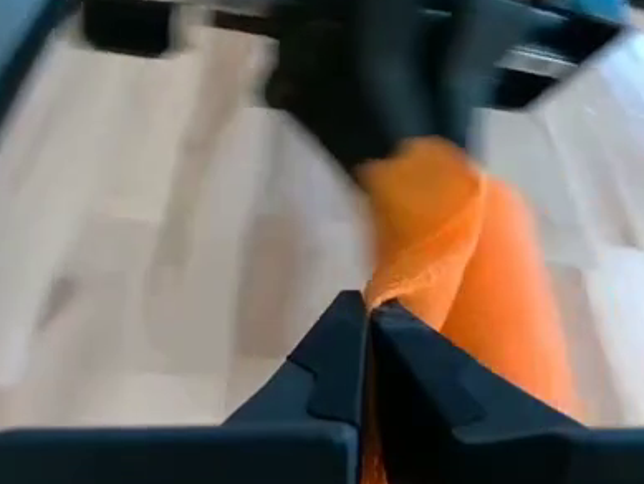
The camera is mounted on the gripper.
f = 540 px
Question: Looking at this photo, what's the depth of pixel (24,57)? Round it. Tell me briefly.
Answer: The z-distance from the camera to pixel (24,57) is 0.33 m.

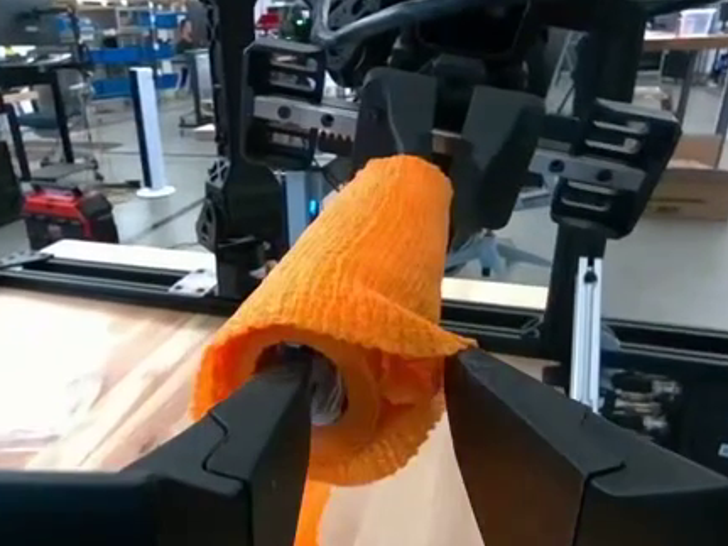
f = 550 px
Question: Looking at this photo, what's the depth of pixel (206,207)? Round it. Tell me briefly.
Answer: The z-distance from the camera to pixel (206,207) is 0.60 m.

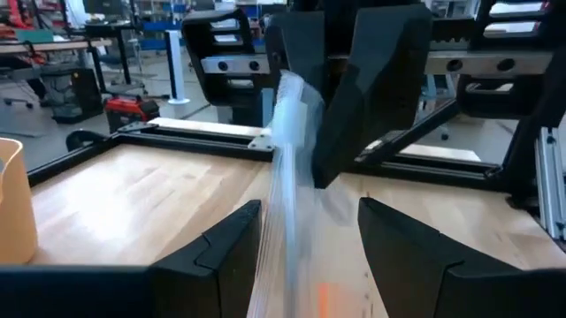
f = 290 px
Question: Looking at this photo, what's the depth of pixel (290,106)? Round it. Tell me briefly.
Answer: The z-distance from the camera to pixel (290,106) is 0.09 m.

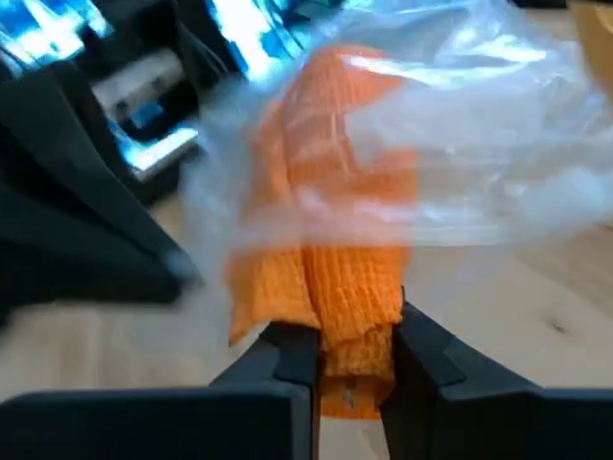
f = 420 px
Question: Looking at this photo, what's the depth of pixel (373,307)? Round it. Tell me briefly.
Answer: The z-distance from the camera to pixel (373,307) is 0.08 m.

